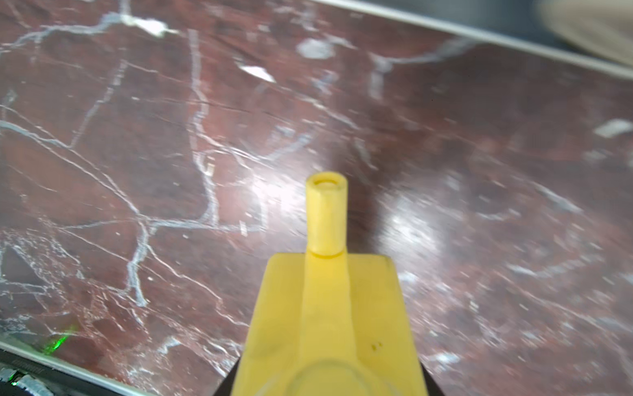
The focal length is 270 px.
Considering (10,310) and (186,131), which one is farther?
(10,310)

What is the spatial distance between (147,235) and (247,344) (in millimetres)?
146

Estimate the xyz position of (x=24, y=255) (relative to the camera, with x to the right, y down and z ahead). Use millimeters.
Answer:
(-227, 42, 220)

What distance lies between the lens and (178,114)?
0.461ft

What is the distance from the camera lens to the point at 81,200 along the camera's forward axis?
181 mm

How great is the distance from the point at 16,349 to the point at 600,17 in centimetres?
49.7

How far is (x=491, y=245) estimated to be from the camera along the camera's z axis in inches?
5.14

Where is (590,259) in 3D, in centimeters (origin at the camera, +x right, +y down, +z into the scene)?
(12.8, 2.7, 12.2)

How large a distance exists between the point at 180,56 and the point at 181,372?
9.47 inches

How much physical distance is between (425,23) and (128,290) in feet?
0.80

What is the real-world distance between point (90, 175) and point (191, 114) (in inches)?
3.34

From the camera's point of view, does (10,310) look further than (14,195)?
Yes

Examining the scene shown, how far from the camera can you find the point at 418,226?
0.444 ft

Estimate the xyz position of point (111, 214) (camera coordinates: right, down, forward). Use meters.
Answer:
(-0.131, 0.010, 0.180)

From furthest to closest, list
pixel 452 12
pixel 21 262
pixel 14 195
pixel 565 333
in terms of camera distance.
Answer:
pixel 21 262 → pixel 14 195 → pixel 565 333 → pixel 452 12

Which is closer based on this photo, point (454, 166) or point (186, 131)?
point (454, 166)

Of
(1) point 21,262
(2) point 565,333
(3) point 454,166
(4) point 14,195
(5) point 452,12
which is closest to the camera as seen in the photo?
(5) point 452,12

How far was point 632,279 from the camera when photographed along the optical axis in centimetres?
12.2

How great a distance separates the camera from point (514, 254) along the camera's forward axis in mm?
130

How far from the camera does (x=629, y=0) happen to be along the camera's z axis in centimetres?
8.3

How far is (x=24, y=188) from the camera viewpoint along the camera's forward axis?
0.618 ft

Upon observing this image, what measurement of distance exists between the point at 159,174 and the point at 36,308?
0.21 meters

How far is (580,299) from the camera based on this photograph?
0.13 meters
